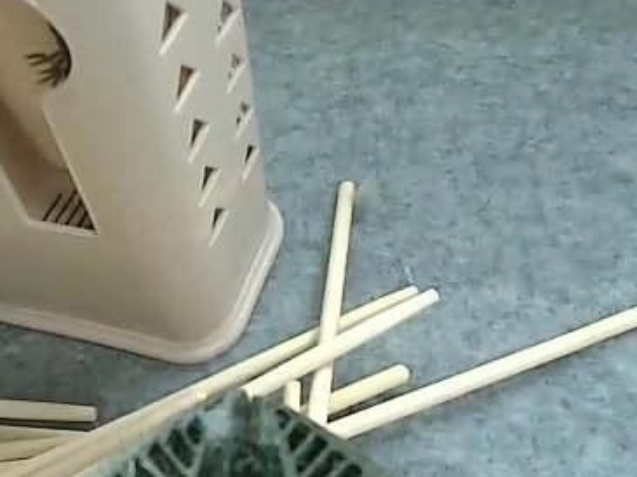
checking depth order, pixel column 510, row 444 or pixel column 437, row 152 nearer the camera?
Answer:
Pixel column 510, row 444.
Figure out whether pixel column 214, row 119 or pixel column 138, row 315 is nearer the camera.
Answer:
Pixel column 214, row 119.
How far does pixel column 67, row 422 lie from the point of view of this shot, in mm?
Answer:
229 mm.
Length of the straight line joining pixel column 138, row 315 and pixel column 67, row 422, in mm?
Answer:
37 mm.
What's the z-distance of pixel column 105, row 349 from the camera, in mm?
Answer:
248 mm.
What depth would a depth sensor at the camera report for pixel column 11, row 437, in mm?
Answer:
223 mm.
